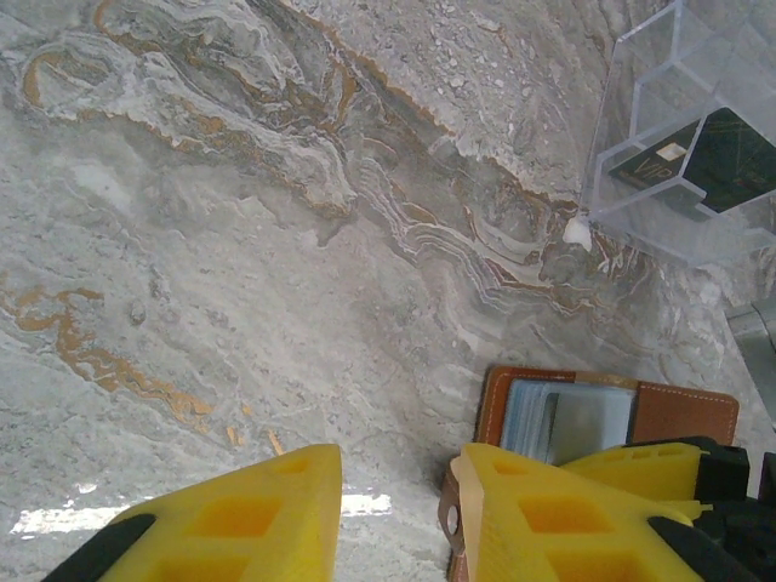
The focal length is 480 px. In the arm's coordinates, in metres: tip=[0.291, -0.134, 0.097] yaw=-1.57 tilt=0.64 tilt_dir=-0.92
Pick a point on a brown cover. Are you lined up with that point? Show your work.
Brown cover: at (667, 411)
Going straight down, the gripper lands at: (276, 376)
Offset right in the picture ≈ 0.213 m
Offset up in the picture ≈ -0.044 m
Picture right, in the arm's axes = (cos(yaw), sin(yaw)) = (cos(-1.57), sin(-1.57)) = (0.001, -1.000)
Picture up, in the arm's axes = (-sin(yaw), cos(yaw)) = (1.000, 0.001)
Move = offset right × picture right + offset up × picture up = 0.213 × (0.001, -1.000) + (-0.044) × (1.000, 0.001) = (-0.044, -0.213) m
Goal = tip + move = (0.291, -0.134) + (-0.044, -0.213) = (0.247, -0.347) m
Length of the move = √((-0.044)² + (-0.213)²) = 0.217 m
Lined up (within 0.02 m)? 0.217 ≥ 0.02, so no
